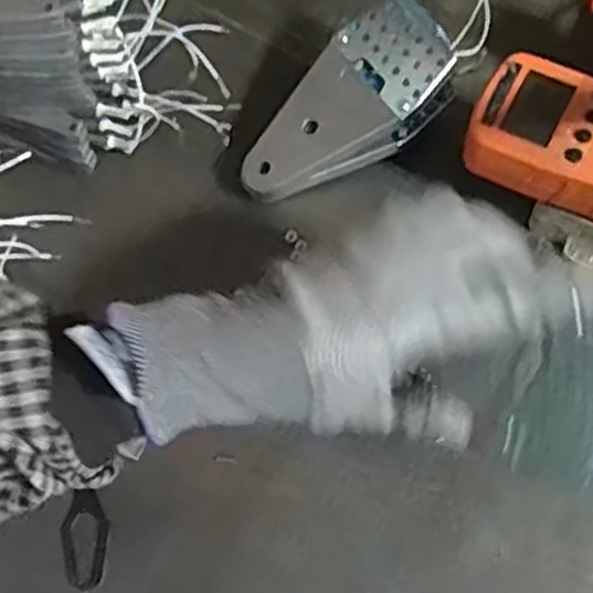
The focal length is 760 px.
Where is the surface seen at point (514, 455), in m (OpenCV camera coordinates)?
(0.097, 0.071, 0.328)

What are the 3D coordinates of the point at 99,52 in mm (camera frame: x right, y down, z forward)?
(-112, -136, 462)

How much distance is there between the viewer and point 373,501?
16.03 inches

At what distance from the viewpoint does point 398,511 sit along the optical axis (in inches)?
15.88

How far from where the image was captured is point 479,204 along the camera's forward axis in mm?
337

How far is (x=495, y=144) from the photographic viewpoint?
428mm

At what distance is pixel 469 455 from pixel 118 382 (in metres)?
0.214

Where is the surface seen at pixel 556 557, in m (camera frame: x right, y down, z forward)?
(0.140, 0.140, 0.388)

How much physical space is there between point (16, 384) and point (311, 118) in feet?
0.852

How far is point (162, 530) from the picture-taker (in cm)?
41.1

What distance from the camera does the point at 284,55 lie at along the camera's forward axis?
53.4 cm

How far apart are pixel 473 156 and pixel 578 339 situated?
0.504 ft

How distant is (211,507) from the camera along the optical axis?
41.5 cm

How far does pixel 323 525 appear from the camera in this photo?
406mm

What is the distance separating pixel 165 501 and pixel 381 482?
12.2cm

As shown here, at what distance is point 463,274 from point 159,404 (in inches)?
5.27

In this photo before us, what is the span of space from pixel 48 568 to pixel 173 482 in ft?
0.269

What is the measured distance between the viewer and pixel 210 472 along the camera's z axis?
420 mm
